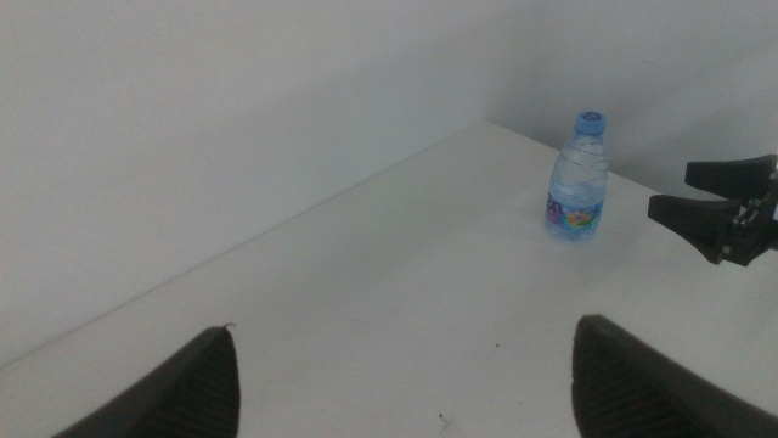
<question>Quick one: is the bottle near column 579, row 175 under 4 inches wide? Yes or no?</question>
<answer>Yes.</answer>
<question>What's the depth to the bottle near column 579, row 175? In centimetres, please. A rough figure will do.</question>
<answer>It's roughly 63 centimetres from the lens.</answer>
